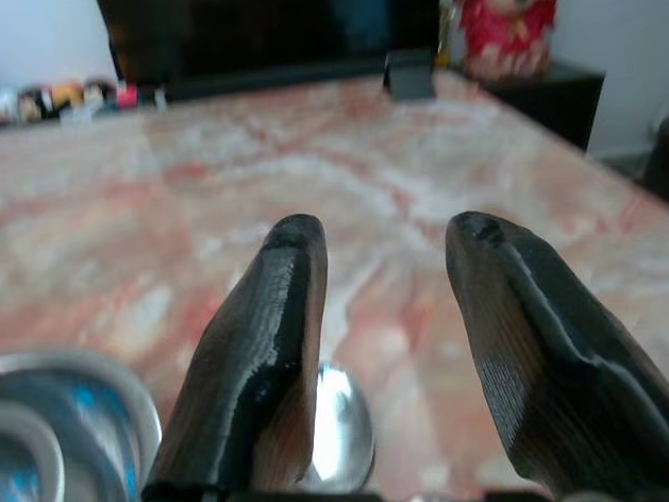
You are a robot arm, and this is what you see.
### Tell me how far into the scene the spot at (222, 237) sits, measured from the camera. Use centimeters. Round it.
38 centimeters, roughly.

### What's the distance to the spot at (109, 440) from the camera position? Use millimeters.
It's about 162 millimeters away.

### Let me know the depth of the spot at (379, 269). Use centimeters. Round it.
Roughly 31 centimeters from the viewpoint.

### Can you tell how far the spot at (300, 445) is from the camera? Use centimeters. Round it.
It's 7 centimeters away.

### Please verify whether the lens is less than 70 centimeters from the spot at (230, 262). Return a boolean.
true

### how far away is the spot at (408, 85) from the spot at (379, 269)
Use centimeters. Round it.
roughly 47 centimeters

